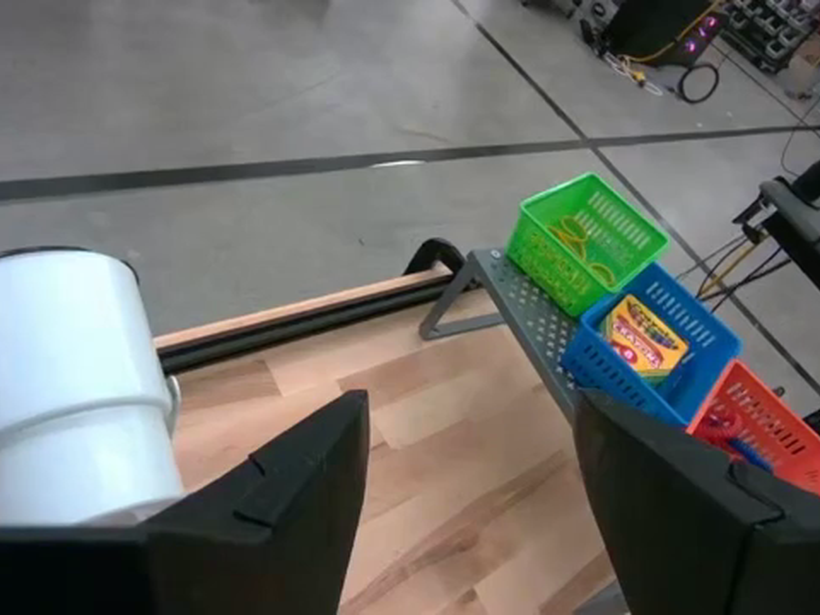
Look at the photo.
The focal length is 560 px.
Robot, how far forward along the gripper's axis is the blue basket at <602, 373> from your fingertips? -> approx. 302 mm
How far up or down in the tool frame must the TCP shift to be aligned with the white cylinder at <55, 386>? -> 73 mm down
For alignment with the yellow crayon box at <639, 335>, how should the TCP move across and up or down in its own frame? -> 174 mm to the right / 127 mm down
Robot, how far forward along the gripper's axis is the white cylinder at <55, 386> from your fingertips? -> approx. 148 mm
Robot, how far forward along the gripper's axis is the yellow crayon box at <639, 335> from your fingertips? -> approx. 349 mm
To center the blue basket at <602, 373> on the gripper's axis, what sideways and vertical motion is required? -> 129 mm to the right / 140 mm down
